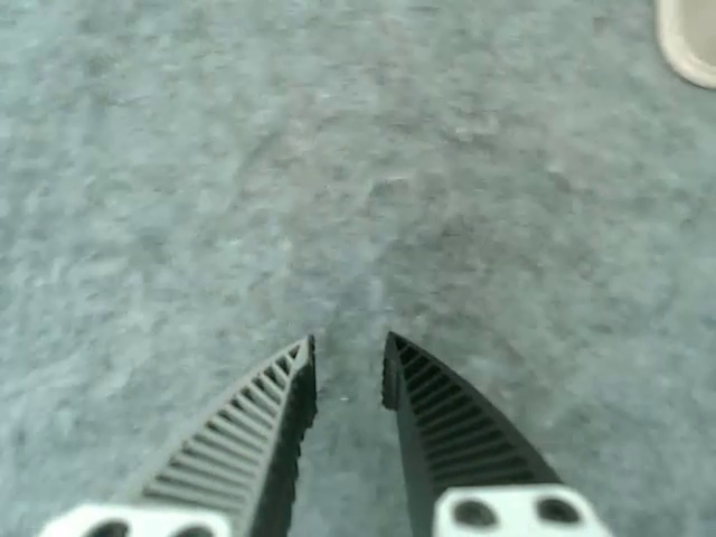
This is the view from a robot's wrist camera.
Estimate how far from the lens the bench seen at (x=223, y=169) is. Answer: 16.2cm.
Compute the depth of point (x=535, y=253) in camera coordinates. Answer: 16.1cm.
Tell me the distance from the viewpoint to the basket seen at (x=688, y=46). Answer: 18.9cm.
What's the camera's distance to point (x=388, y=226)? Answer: 16.0cm.
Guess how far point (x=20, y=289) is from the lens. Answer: 14.7cm.
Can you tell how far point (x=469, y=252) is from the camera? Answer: 15.9cm.
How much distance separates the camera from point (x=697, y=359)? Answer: 15.6cm.
